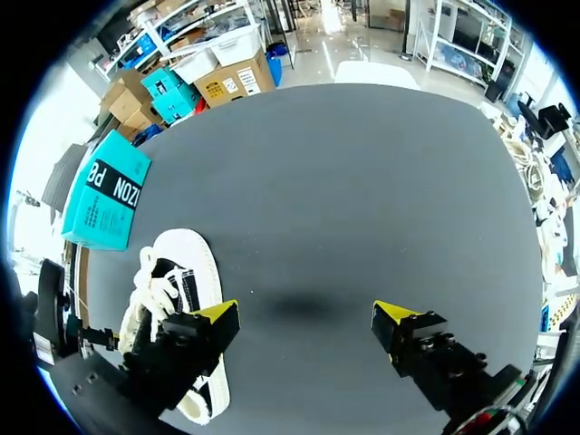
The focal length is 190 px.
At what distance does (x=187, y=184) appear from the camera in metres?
0.277

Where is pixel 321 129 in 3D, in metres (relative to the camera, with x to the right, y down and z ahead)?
(0.029, -0.154, 0.260)

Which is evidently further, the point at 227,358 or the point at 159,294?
the point at 227,358

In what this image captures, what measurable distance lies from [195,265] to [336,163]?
0.213 meters

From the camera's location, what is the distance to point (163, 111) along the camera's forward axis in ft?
3.440

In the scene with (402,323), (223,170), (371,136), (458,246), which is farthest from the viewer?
(223,170)

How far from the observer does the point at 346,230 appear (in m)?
0.208

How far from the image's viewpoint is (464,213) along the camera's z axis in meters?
0.186

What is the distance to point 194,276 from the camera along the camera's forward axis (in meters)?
0.179

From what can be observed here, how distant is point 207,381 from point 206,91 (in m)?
1.653

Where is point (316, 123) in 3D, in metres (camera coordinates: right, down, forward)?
(0.023, -0.168, 0.265)

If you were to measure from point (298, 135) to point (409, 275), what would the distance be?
0.243m

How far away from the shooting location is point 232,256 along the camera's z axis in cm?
22.2

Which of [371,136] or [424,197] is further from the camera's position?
[371,136]

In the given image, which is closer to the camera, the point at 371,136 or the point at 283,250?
the point at 283,250

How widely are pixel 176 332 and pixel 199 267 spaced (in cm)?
14.0

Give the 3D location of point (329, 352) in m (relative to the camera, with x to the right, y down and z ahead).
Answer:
(0.029, 0.130, 0.172)

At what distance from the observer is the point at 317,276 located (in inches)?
7.83

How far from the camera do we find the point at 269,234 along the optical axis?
222 mm

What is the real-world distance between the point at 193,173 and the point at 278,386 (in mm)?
343

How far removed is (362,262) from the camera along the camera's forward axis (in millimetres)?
195

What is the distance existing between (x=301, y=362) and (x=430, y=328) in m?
0.160

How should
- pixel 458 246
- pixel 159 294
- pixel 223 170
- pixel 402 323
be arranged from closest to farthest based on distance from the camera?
pixel 402 323 → pixel 159 294 → pixel 458 246 → pixel 223 170
